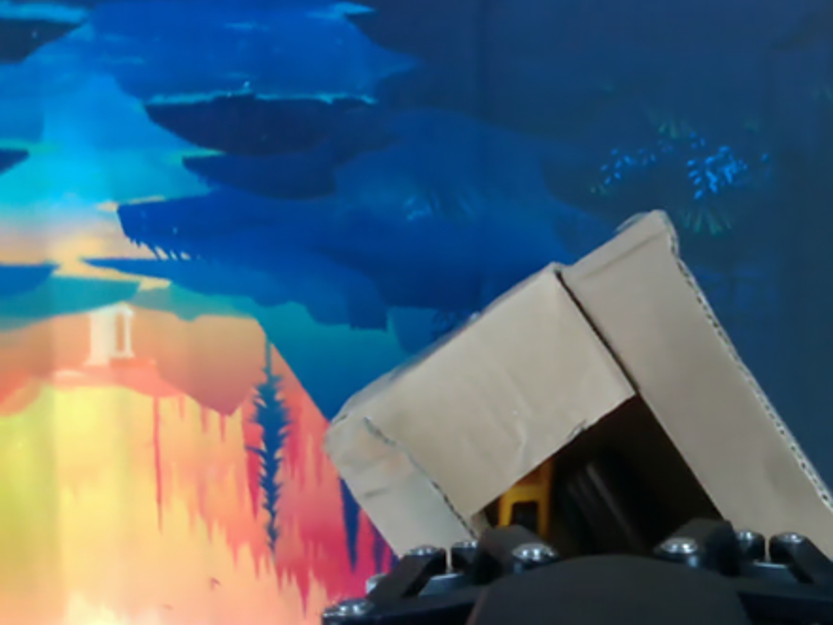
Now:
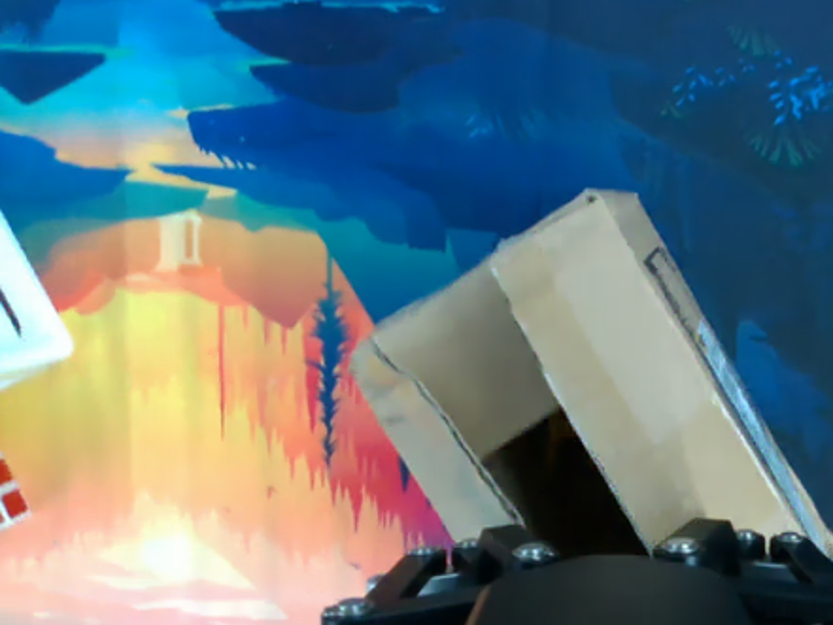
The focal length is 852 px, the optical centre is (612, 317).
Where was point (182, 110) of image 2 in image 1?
[111, 203]
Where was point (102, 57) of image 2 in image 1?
[26, 153]
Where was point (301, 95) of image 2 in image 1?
[236, 185]
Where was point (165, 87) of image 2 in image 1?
[93, 181]
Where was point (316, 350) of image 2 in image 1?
[256, 435]
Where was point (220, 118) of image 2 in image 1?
[151, 209]
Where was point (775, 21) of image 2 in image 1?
[689, 106]
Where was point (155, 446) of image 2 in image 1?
[87, 546]
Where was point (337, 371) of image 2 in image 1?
[278, 455]
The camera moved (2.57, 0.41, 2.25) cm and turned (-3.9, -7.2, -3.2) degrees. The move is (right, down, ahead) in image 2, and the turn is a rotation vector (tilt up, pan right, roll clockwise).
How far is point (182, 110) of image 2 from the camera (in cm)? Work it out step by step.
Same point in image 1: (111, 203)
Lens distortion: small
Corrected for the turn = (111, 203) rotated by (3.9, 7.2, 3.2) degrees = (249, 129)
Disparity in x = 249 − 182 = 67 px
Pixels from centre = 249 − 612 = -363 px
Depth = (focal length × move right − pixels from centre × move ahead) / disparity = (852 × 2.57 − (-363) × 2.25) / 67 = (2189.64 − (-816.75)) / 67 = 3006.39 / 67 = 44.9 cm
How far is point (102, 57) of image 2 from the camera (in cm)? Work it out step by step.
Same point in image 1: (26, 153)
Lens distortion: small
Corrected for the turn = (26, 153) rotated by (3.9, 7.2, 3.2) degrees = (175, 78)
Disparity in x = 175 − 102 = 73 px
Pixels from centre = 175 − 612 = -437 px
Depth = (focal length × move right − pixels from centre × move ahead) / disparity = (852 × 2.57 − (-437) × 2.25) / 73 = (2189.64 − (-983.25)) / 73 = 3172.89 / 73 = 43.5 cm
